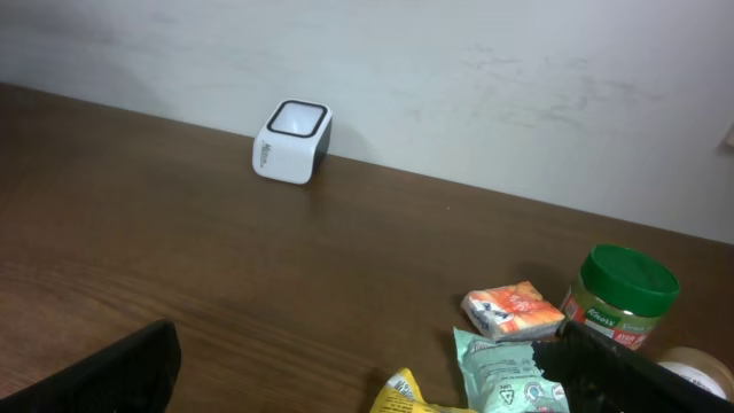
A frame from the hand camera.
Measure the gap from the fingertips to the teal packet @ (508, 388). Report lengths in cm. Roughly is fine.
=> 20 cm.
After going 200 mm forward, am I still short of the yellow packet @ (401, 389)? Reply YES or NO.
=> NO.
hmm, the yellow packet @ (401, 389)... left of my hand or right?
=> Right.
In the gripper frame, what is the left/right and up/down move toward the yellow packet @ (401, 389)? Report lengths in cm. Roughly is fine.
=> Right by 2 cm, down by 13 cm.
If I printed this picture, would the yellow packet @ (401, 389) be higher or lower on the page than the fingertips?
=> Lower.
